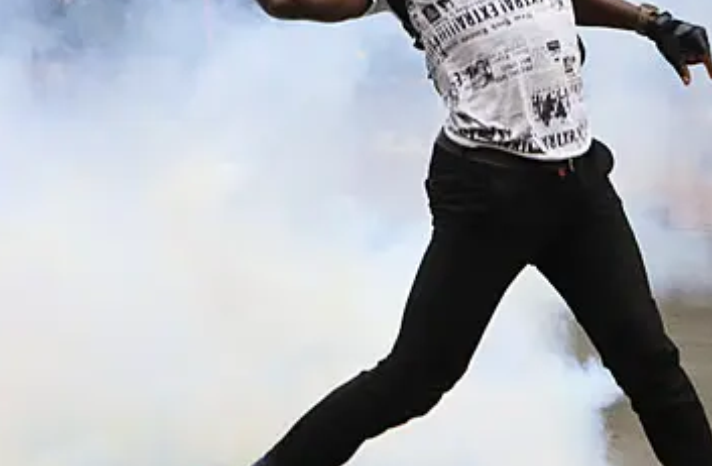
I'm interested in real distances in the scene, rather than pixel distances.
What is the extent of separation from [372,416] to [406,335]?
173 mm

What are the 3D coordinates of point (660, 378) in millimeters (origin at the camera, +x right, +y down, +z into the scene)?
(571, 273, 4461)

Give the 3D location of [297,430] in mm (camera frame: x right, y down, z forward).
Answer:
(-111, 377, 4603)

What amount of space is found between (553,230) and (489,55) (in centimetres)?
34

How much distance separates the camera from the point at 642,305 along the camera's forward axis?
444 cm

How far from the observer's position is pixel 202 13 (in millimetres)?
7373

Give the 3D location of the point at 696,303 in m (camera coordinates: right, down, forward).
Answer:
(1.21, 0.25, 8.46)

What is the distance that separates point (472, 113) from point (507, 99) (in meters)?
0.07

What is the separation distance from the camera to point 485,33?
171 inches

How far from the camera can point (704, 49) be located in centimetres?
449

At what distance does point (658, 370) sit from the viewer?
14.6 feet

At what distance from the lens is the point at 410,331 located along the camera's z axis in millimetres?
4469

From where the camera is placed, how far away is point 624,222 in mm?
4480

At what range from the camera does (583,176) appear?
14.4ft

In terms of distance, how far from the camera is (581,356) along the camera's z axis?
258 inches
